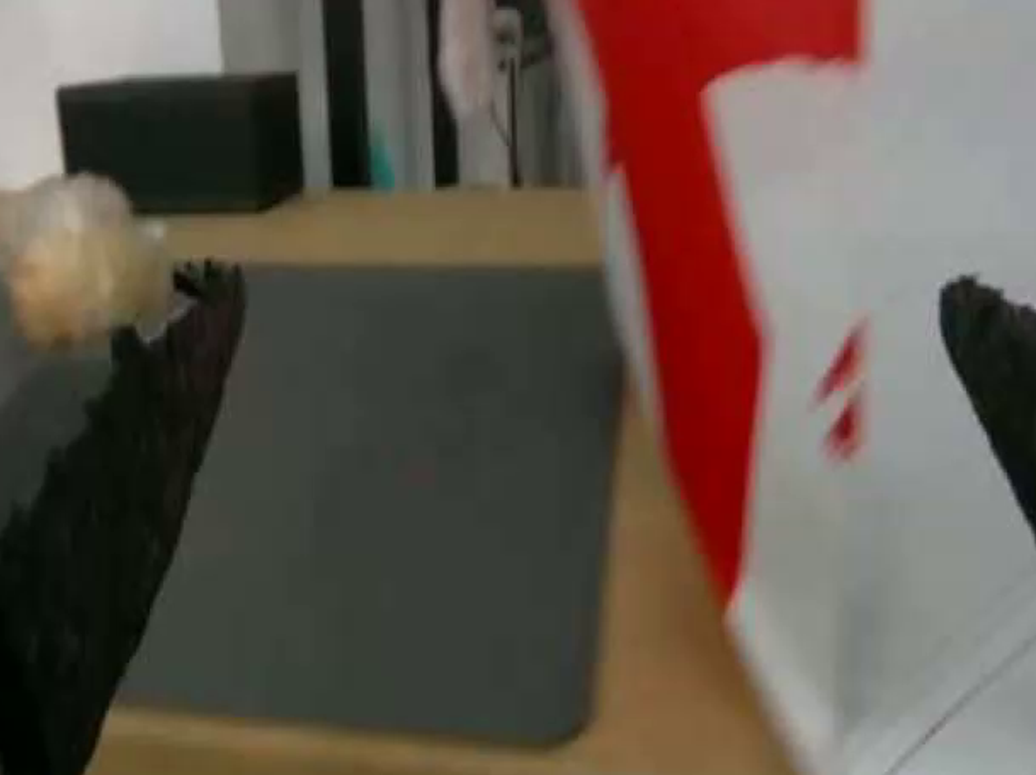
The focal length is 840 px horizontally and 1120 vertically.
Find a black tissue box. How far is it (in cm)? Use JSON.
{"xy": [196, 145], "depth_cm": 79.9}
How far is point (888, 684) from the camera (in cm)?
21.2
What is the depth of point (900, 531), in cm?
20.2
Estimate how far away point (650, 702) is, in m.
0.26
